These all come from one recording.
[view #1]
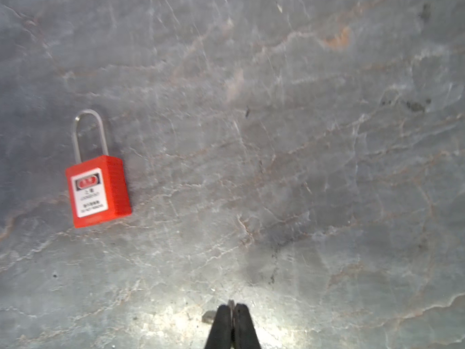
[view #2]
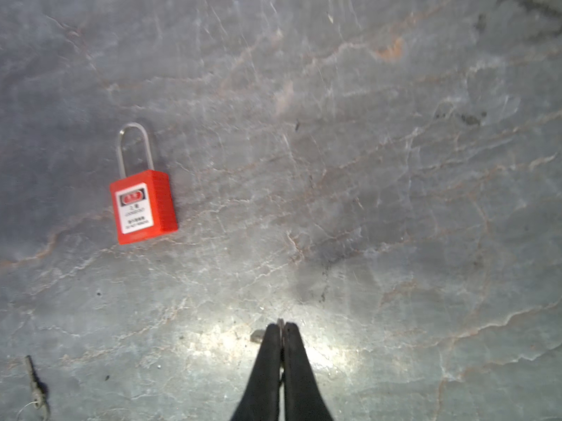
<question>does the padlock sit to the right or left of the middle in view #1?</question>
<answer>Left.</answer>
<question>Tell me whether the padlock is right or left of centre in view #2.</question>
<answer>Left.</answer>
